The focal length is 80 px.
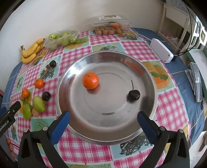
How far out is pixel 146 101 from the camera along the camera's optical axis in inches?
6.48

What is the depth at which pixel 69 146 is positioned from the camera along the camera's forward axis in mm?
138

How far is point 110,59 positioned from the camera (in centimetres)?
22.6

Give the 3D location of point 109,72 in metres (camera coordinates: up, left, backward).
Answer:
(0.047, -0.019, -0.220)

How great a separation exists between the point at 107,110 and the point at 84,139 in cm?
8.3

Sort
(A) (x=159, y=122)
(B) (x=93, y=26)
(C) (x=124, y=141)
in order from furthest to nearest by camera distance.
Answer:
(B) (x=93, y=26)
(A) (x=159, y=122)
(C) (x=124, y=141)

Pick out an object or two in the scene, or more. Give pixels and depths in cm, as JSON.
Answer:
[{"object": "cherry", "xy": [133, 95], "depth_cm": 16.5}, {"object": "mandarin", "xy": [90, 82], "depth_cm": 17.5}, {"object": "steel plate", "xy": [72, 72], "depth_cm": 20.5}]

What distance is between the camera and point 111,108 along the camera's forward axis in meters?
0.175

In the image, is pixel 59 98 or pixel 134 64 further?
pixel 134 64

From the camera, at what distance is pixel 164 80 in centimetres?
19.6

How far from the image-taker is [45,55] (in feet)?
1.006

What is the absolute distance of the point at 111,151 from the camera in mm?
131

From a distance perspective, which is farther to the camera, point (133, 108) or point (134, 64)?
point (134, 64)

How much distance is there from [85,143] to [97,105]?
9.4 cm

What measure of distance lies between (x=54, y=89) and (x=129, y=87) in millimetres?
217

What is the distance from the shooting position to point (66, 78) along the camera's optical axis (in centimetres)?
19.2

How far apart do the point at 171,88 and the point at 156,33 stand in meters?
0.519

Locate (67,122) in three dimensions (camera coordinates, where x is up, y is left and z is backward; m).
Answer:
(-0.045, 0.048, -0.091)
